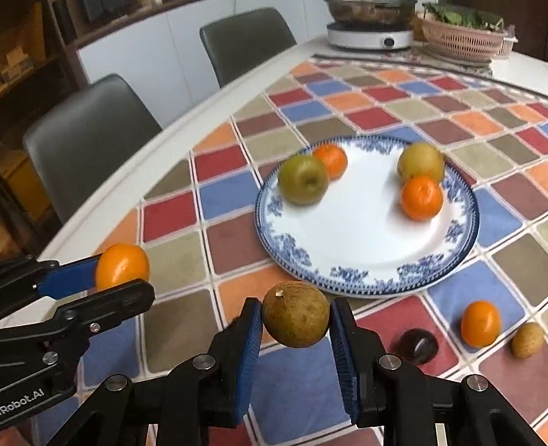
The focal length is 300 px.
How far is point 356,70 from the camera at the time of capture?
55.5cm

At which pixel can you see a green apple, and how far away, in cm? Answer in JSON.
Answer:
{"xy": [303, 179], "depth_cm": 26.8}

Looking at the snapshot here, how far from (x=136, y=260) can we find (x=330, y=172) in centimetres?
21.2

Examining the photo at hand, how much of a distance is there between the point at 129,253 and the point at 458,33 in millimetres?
725

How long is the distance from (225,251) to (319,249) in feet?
0.29

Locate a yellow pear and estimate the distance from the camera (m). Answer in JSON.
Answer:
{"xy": [420, 163], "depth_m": 0.250}

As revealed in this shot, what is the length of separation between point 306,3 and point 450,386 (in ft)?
6.98

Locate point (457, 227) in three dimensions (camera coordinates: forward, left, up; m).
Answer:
(0.225, -0.160, -0.004)

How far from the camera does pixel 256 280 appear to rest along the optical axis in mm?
246

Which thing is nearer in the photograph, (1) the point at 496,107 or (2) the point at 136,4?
(1) the point at 496,107

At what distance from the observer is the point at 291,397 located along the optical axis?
0.568 ft

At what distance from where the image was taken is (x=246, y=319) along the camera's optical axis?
3.78 inches

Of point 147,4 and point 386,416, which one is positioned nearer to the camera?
point 386,416

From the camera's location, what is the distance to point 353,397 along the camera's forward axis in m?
0.06

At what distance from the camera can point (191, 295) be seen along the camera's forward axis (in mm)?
246

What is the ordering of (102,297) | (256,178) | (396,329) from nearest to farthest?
(102,297) < (396,329) < (256,178)

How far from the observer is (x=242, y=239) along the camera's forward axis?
0.28 meters

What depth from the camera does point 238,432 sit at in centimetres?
16.1

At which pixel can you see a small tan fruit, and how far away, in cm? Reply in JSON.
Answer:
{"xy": [528, 340], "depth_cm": 13.5}

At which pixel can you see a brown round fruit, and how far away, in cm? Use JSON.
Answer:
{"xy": [296, 314], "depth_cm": 9.9}

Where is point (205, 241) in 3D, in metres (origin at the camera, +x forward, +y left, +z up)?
(0.288, 0.068, -0.018)

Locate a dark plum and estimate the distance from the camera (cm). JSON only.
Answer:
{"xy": [419, 345], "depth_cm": 15.8}

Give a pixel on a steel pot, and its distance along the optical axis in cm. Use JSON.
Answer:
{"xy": [371, 21], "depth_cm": 59.3}
